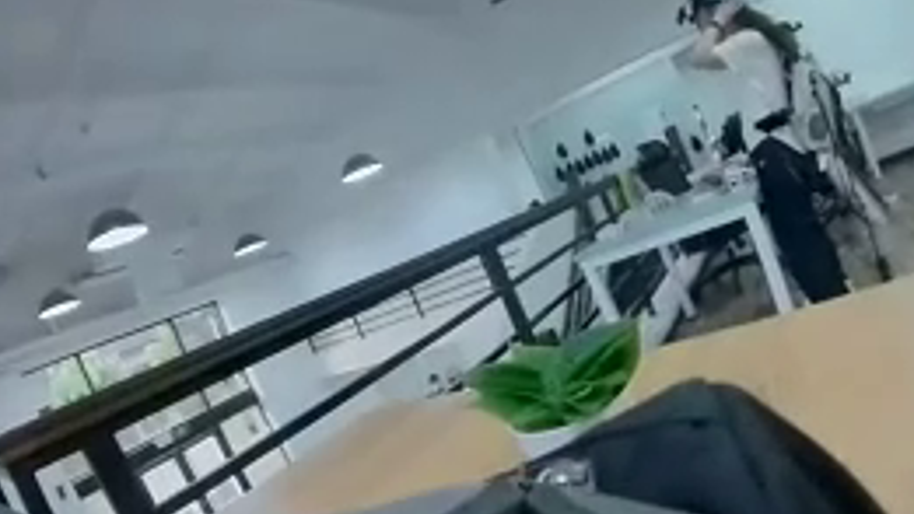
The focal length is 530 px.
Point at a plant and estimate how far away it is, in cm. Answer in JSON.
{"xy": [562, 375], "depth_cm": 40.0}
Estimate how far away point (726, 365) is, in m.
0.57
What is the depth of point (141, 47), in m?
3.60
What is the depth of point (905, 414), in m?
0.34
